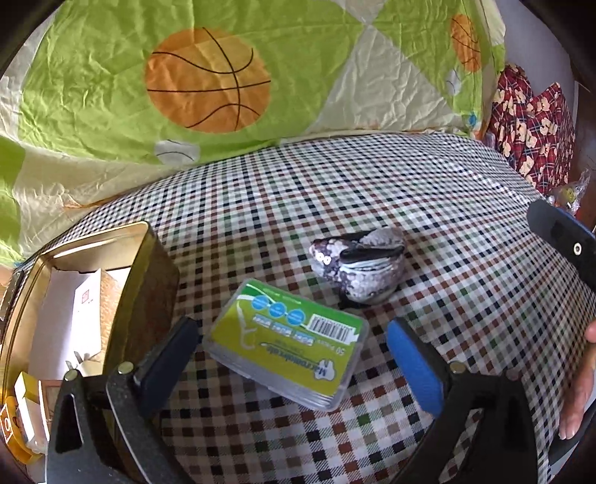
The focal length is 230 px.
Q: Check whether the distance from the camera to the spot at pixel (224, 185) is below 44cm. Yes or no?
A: yes
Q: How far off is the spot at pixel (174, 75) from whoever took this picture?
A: approximately 17.8cm
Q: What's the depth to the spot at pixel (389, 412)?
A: approximately 9.3cm
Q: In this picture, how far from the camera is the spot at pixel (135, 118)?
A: approximately 19.5cm
